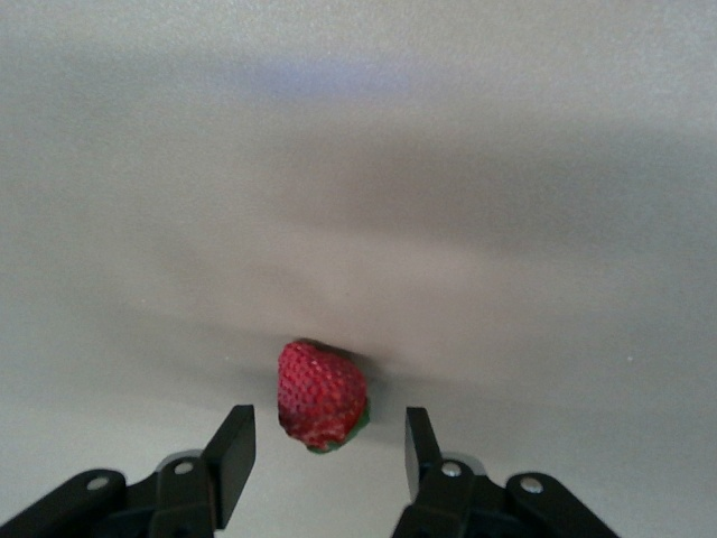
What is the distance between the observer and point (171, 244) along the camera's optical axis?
15.1 centimetres

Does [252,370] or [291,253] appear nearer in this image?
[291,253]

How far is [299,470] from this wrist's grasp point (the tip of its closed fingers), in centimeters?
4.1

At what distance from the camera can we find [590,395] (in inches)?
6.31

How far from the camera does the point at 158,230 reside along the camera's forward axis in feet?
0.489

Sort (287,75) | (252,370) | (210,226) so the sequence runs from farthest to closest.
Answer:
1. (252,370)
2. (210,226)
3. (287,75)

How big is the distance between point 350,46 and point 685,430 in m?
0.181

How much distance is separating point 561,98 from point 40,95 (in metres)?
0.157

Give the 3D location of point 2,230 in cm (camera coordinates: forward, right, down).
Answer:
(15.5, -12.9, -1.5)

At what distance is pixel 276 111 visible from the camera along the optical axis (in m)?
0.130

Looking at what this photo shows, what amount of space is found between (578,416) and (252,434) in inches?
4.84

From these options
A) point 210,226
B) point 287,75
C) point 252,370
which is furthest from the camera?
point 252,370

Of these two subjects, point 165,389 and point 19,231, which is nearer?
point 19,231

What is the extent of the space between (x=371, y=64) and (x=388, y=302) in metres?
0.076

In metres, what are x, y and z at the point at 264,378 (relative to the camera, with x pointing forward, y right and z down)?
(0.171, -0.038, 0.042)

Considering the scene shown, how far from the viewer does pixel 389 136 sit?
0.425 ft

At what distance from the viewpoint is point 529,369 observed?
0.158 metres

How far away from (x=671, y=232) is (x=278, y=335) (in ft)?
0.444

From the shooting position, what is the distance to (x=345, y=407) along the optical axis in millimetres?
144

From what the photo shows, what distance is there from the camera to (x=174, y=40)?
0.124 meters

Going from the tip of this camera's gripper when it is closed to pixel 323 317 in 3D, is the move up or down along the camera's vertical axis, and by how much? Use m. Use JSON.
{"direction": "up", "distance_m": 0.043}

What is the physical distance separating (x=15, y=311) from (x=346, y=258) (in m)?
0.135

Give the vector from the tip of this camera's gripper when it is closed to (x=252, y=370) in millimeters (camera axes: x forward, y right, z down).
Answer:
(6, -32, -21)

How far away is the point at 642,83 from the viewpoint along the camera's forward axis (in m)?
0.118

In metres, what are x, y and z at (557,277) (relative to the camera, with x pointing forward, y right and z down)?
(0.143, 0.065, 0.002)

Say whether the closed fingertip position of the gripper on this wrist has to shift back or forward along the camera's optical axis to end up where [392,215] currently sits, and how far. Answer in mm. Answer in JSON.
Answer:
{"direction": "back", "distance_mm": 24}
